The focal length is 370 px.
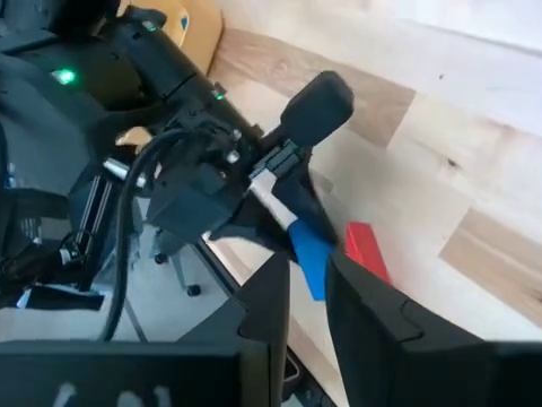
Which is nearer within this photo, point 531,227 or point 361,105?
point 531,227

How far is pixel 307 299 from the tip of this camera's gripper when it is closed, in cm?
21.9

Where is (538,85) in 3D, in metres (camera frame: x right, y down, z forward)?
(0.155, -0.068, 0.211)

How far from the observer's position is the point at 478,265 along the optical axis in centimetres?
22.5

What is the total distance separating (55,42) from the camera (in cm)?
19.1

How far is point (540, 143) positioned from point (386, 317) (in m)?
0.201

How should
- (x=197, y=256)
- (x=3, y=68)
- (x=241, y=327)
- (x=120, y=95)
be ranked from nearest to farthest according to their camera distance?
(x=241, y=327)
(x=3, y=68)
(x=120, y=95)
(x=197, y=256)

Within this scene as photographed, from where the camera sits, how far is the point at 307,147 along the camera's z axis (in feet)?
0.802

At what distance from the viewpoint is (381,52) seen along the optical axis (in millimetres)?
288

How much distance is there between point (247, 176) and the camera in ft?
0.838

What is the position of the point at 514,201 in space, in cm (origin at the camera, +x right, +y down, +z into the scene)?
(14.3, -0.1, 21.4)

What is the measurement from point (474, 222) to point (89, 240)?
62.8 cm

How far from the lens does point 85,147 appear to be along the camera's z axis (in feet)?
0.573

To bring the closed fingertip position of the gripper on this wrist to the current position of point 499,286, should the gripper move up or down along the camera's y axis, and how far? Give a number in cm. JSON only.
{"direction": "down", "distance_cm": 3.0}

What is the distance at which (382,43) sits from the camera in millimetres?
287

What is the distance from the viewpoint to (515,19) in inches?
8.76

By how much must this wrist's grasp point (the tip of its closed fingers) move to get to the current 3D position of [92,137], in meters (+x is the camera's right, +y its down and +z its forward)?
(-0.097, -0.051, 0.067)

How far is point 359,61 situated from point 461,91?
0.091 meters

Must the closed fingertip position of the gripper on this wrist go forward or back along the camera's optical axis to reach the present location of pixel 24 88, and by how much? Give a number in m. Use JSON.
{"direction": "forward", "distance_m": 0.056}

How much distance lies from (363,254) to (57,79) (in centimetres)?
20.6

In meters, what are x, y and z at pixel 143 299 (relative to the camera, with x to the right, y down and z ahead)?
(-0.810, 0.609, 2.334)

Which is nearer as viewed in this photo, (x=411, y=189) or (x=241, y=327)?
(x=241, y=327)

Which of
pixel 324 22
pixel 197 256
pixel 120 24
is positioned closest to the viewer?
pixel 120 24

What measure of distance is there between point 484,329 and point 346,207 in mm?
127

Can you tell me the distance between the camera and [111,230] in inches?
26.03

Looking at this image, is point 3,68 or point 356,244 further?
point 356,244
